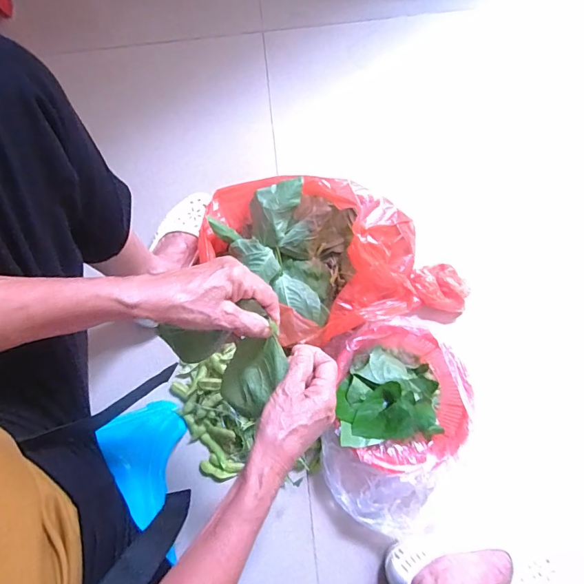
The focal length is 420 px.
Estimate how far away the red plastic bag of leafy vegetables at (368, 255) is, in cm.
61.9
